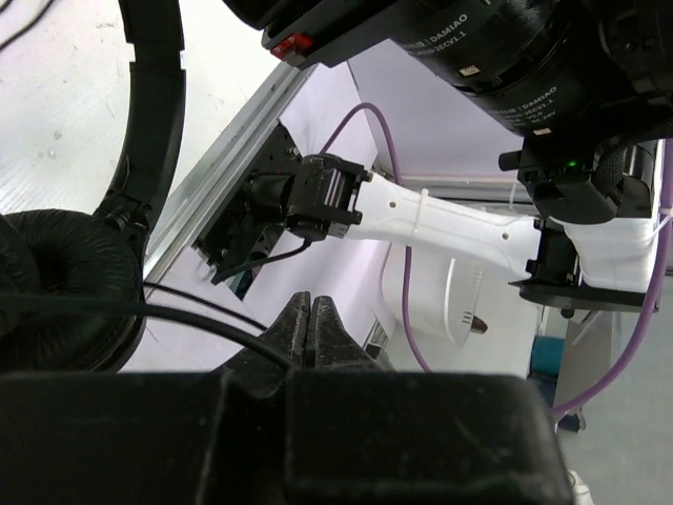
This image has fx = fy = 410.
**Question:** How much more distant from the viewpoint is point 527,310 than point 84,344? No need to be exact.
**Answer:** 223 centimetres

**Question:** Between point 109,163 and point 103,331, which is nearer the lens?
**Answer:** Point 103,331

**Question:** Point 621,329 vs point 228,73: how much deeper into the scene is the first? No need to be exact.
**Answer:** 19 centimetres

